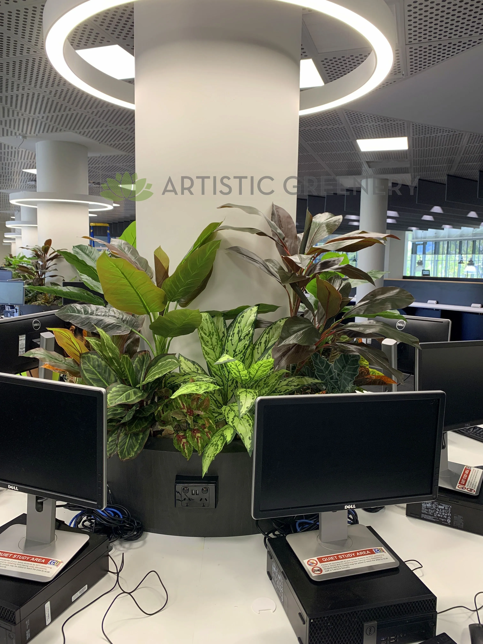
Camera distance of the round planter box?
166 centimeters
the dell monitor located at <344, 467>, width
50 centimeters
